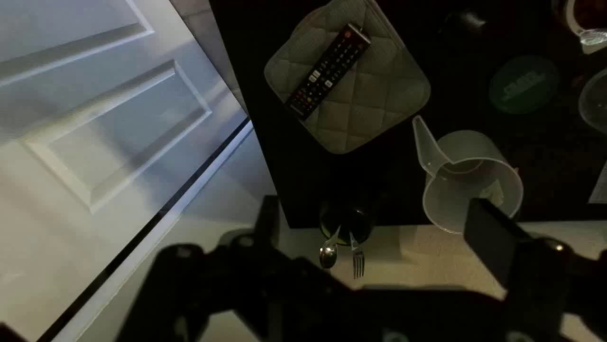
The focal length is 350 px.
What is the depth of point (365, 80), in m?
0.53
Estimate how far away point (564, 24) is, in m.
0.41
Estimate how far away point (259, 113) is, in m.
0.63
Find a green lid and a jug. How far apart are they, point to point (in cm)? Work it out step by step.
Green lid: pixel (524, 84), depth ≈ 49.4 cm
Jug: pixel (443, 202), depth ≈ 55.7 cm
Gap in the image plane ≈ 19.3 cm
Depth gap = 55.7 − 49.4 = 6.3 cm
Straight-line distance = √(gap in the image plane² + depth gap²) = √(19.3² + 6.3²) = 20.3 cm
